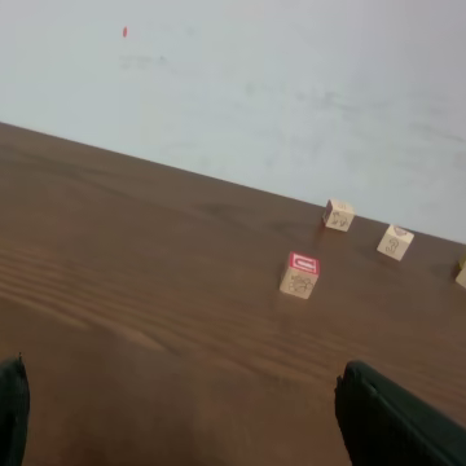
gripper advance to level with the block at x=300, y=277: 27.5 cm
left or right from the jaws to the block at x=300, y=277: right
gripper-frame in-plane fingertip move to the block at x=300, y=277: right 11.2 cm, down 14.4 cm
